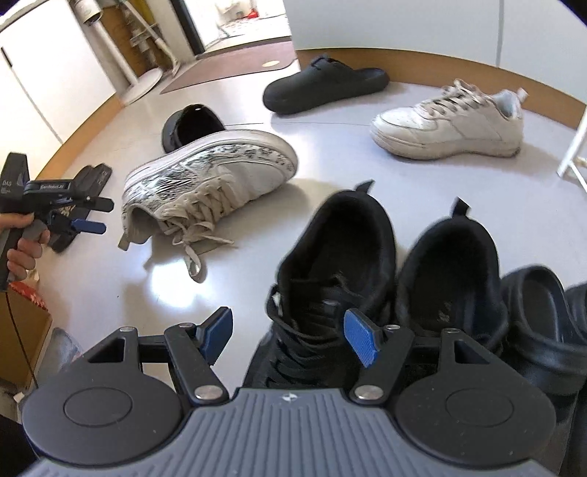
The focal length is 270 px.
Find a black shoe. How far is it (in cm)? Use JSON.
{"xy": [339, 267], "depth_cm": 24.4}
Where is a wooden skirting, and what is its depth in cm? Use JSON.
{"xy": [404, 66], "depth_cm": 50.6}
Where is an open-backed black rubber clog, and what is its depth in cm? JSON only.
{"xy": [327, 82], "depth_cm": 49.4}
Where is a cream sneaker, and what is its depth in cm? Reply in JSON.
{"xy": [465, 120], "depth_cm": 31.7}
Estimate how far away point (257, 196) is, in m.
0.401
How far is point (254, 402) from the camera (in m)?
0.053
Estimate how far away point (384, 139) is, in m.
0.390
